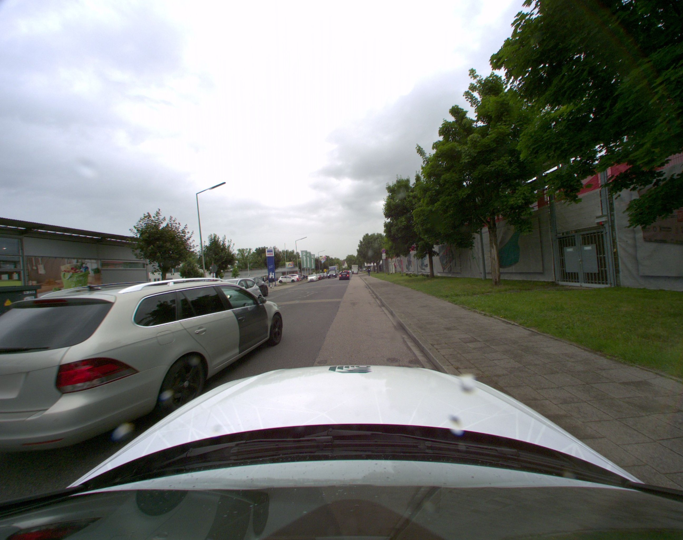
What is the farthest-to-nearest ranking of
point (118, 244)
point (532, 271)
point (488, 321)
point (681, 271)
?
1. point (118, 244)
2. point (532, 271)
3. point (681, 271)
4. point (488, 321)

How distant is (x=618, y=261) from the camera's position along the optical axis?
830 cm

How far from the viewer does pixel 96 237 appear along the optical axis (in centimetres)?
1657

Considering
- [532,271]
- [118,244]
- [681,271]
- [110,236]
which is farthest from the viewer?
[118,244]

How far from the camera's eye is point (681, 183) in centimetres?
409

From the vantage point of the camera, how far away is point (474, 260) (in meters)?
18.5

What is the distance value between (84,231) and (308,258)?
4798 cm

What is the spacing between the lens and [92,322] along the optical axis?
2.09 m

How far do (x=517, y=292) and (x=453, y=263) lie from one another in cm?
1388

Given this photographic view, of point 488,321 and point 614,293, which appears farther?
point 614,293

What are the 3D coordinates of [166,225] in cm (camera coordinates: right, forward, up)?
(-1279, 1815, 300)

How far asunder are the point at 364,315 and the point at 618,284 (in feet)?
27.7

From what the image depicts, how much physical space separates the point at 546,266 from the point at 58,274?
25.4m

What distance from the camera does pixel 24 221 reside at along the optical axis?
12.0 meters

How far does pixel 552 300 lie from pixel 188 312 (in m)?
8.39

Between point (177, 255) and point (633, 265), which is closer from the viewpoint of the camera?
point (633, 265)

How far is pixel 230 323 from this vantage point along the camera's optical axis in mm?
3642

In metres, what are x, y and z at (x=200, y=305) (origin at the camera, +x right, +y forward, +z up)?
(-1.94, 3.40, -0.49)

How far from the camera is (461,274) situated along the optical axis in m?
20.8

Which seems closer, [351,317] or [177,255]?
[351,317]

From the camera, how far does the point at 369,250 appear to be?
63229 mm

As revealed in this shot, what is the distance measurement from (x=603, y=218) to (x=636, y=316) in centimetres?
575

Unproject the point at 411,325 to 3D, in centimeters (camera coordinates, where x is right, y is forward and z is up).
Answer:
(161, 627, -138)
